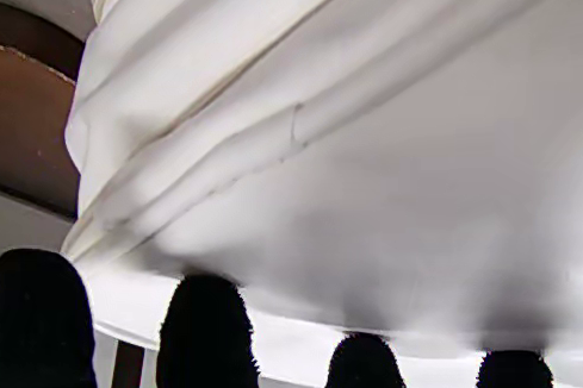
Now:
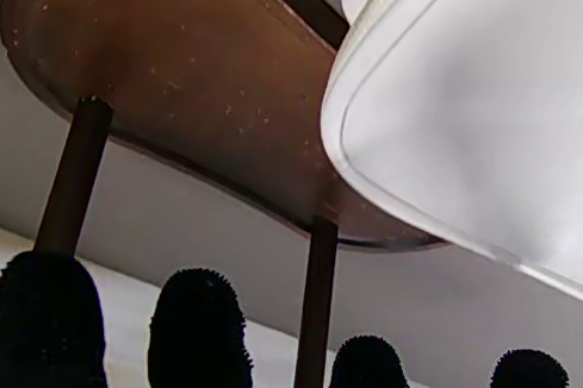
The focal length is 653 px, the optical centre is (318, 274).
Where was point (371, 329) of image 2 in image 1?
hidden
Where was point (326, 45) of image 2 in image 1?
hidden
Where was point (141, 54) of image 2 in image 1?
out of view
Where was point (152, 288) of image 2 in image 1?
out of view
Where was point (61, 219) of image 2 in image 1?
out of view
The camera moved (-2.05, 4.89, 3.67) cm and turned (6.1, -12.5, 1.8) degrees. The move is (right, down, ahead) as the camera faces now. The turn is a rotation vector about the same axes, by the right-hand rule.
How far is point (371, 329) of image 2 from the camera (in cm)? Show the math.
Same point in image 1: hidden, so can't triangulate
Depth ~ 49.1 cm
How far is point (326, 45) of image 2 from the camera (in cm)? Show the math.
Same point in image 1: hidden, so can't triangulate
Depth ~ 23.0 cm
